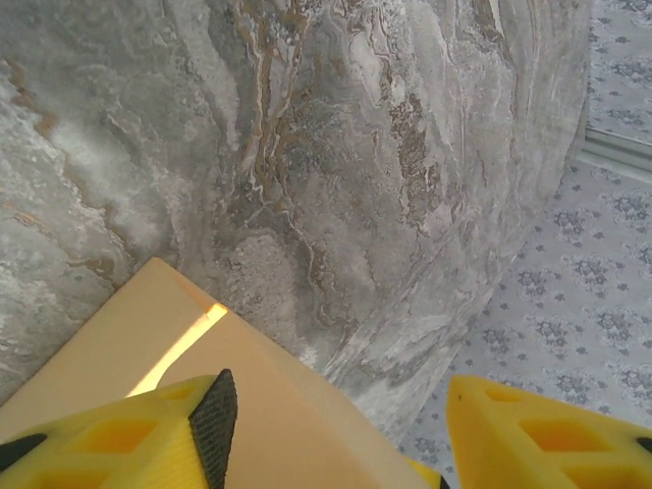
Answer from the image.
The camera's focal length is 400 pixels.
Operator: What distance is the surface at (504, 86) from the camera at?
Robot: 30.6 centimeters
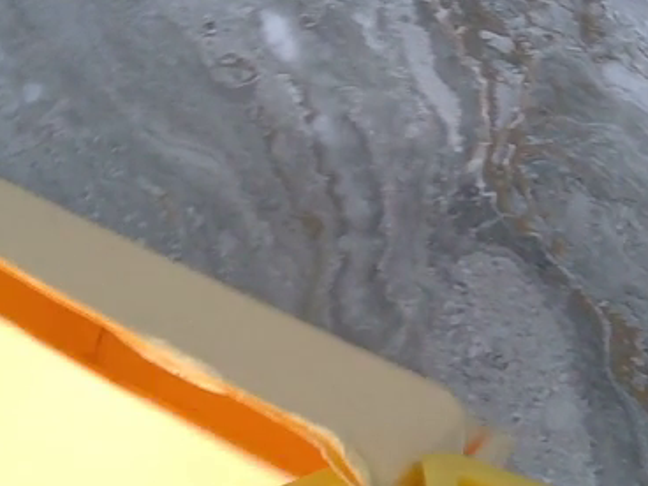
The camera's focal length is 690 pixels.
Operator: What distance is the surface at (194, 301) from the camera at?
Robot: 11.9 centimeters
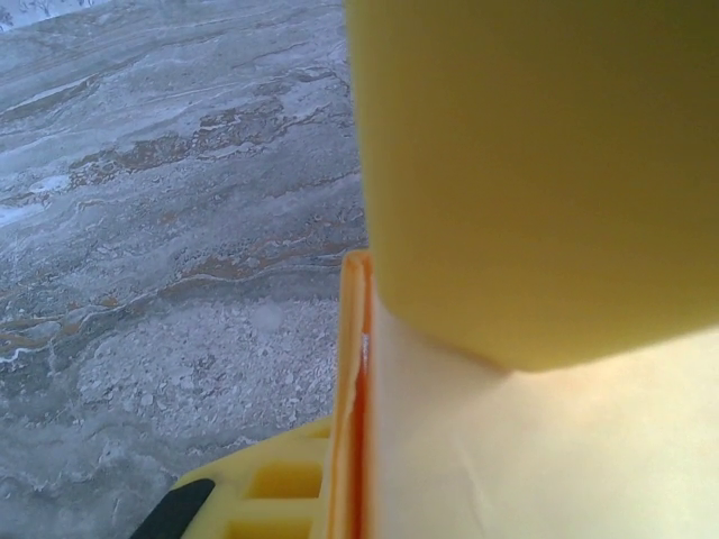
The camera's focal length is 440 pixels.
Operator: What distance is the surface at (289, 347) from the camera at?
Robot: 15.7 centimeters
